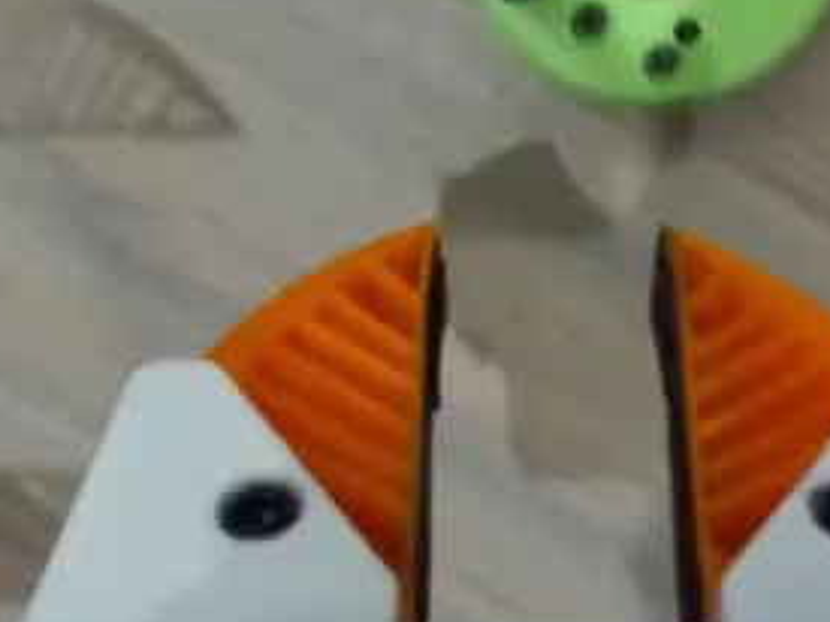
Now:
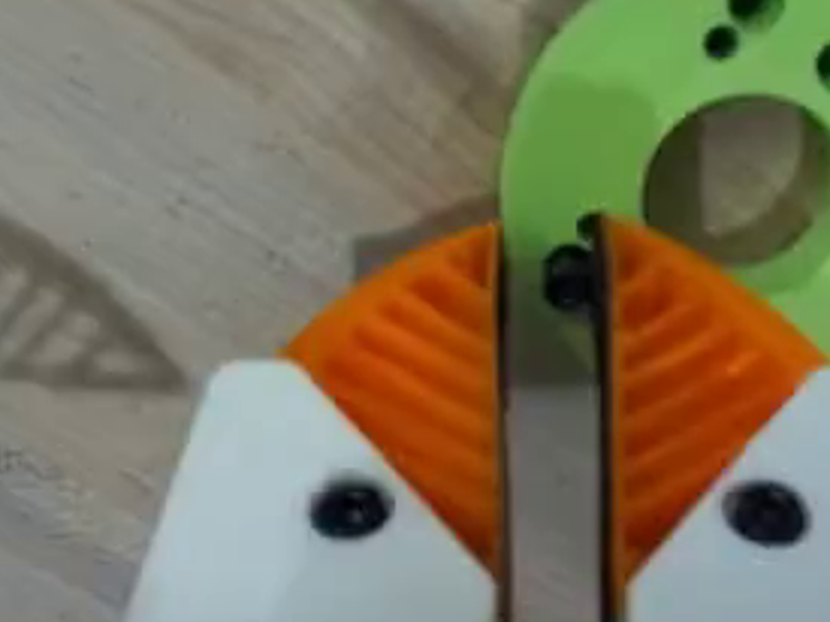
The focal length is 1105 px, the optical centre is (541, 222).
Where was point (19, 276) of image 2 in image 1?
[104, 48]
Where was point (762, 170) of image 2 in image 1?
out of view
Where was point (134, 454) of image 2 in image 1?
[205, 188]
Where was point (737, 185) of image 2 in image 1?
out of view
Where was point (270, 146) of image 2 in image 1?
out of view
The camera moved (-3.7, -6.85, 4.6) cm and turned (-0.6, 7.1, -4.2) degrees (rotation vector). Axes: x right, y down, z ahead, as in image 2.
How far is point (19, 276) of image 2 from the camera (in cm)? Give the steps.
In image 1: (104, 48)
Lens distortion: small
Without the rotation = (104, 48) rotated by (0.6, -7.1, 4.2) degrees = (-49, -13)
Disparity in y = -13 - 276 = -289 px
Pixels from centre = -13 - 222 = -235 px
Depth = (focal length · move down - pixels from centre · move ahead) / disparity = (1105 · (-6.85) - (-235) · 4.6) / (-289) = (-7569.25 - (-1081)) / (-289) = -6488.25 / (-289) = 22.5 cm
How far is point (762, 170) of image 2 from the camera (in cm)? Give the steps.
In image 1: out of view, so can't triangulate
Estimated depth ≈ 21.8 cm
